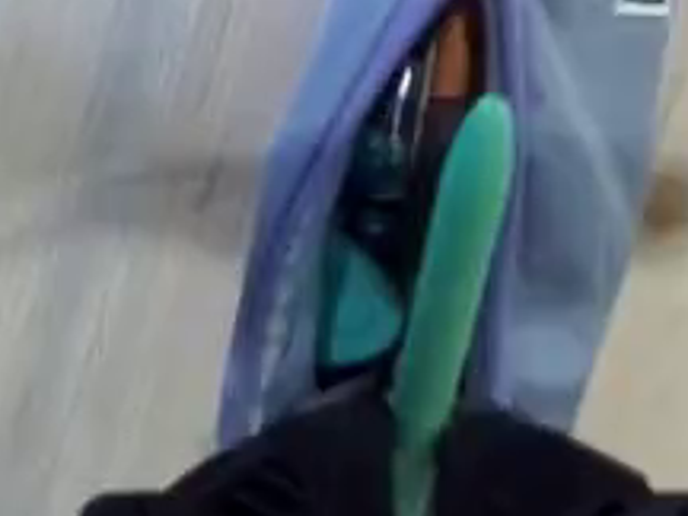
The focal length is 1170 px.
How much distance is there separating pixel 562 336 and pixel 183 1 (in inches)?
5.94

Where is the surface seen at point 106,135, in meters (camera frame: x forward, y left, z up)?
(0.341, 0.068, 0.035)

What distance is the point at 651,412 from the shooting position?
0.348 m

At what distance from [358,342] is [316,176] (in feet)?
0.244

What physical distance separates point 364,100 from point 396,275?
0.246 ft

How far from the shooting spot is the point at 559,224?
0.257m

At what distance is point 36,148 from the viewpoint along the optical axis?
0.342 meters

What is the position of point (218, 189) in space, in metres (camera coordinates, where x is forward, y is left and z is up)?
(0.343, 0.036, 0.019)

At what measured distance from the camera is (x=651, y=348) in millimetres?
346

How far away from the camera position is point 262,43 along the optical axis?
0.337 meters

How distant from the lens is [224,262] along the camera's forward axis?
13.60 inches

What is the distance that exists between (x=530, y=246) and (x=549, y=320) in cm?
1.7

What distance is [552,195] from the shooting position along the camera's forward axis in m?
0.255

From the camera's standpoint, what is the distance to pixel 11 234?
34.6cm

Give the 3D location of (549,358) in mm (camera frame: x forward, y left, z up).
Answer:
(258, -46, -23)

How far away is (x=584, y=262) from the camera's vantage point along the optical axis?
0.261m

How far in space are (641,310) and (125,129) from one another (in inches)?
6.30

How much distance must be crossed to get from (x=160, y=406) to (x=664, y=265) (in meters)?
0.156
